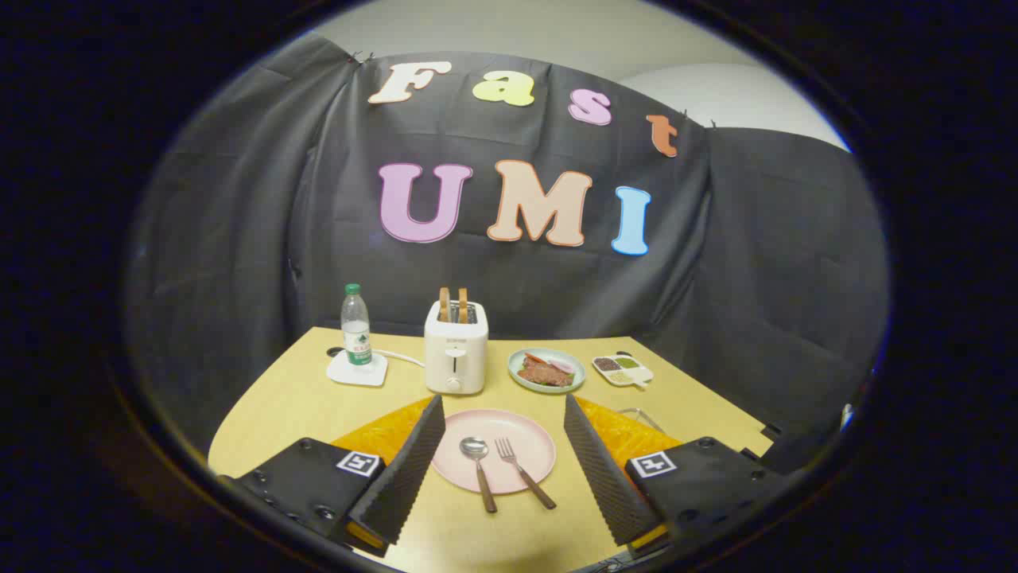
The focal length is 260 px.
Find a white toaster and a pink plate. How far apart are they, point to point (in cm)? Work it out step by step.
White toaster: at (454, 339), depth: about 44.4 cm
Pink plate: at (489, 424), depth: about 40.9 cm
Gap in the image plane: about 18.4 cm
Depth gap = 44.4 - 40.9 = 3.5 cm
Distance = sqrt(gap in the image plane^2 + depth gap^2) = sqrt(18.4^2 + 3.5^2) = 18.7 cm
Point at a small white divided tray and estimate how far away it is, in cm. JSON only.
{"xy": [623, 376], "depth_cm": 62.9}
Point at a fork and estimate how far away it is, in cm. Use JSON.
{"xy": [507, 454], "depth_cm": 34.4}
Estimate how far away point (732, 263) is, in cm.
77.1
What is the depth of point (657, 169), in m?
0.810
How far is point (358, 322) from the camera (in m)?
0.442
